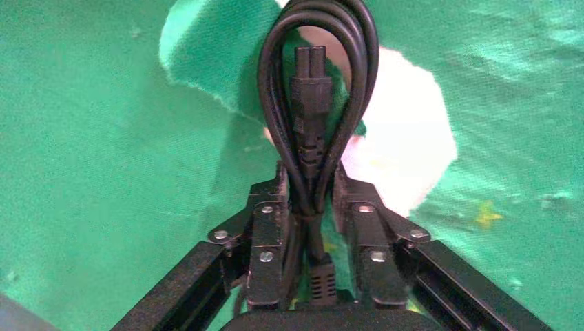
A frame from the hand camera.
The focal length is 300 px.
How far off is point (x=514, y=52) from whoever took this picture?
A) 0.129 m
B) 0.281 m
A
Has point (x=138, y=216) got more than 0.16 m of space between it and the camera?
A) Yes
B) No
A
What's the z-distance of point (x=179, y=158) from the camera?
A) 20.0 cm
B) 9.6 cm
A
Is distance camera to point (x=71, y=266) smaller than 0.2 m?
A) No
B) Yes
A
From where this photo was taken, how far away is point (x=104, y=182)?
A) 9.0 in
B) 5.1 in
A
